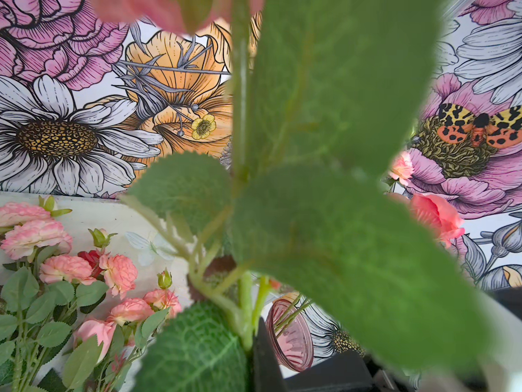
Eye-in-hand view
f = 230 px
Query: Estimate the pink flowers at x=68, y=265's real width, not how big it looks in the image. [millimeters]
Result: 36
